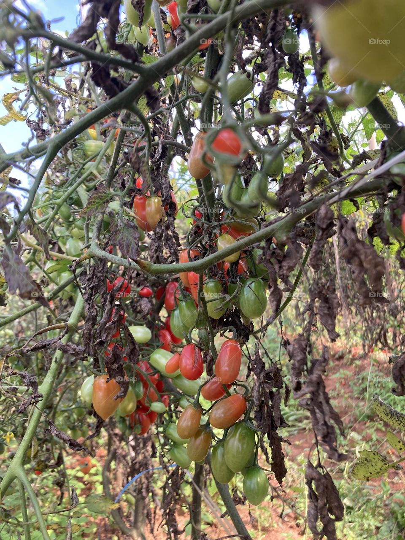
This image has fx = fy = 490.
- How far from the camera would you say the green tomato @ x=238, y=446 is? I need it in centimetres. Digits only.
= 46
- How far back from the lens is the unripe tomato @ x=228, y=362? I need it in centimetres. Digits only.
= 47
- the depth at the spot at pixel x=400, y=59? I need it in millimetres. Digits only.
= 312
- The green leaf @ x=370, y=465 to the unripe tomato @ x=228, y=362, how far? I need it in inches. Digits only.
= 6
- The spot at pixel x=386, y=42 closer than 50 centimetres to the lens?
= Yep.
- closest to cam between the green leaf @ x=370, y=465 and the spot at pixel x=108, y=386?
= green leaf @ x=370, y=465
